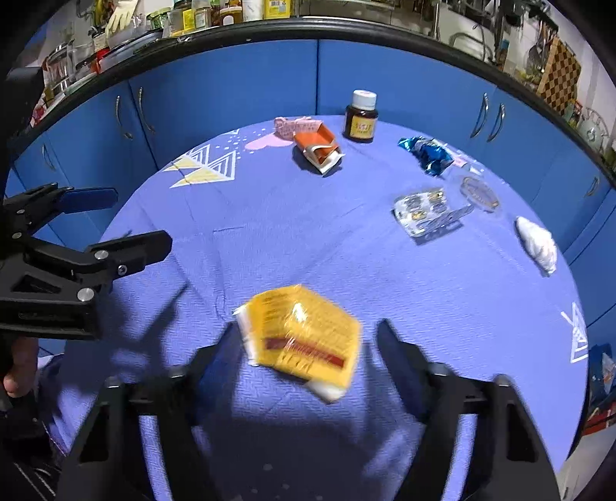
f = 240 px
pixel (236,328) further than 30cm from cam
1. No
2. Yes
1. No
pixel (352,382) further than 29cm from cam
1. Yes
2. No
2. No
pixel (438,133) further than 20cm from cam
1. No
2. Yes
2. Yes
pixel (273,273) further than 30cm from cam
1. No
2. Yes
1. No
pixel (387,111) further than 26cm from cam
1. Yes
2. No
1. Yes
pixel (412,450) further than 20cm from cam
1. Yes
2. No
2. No
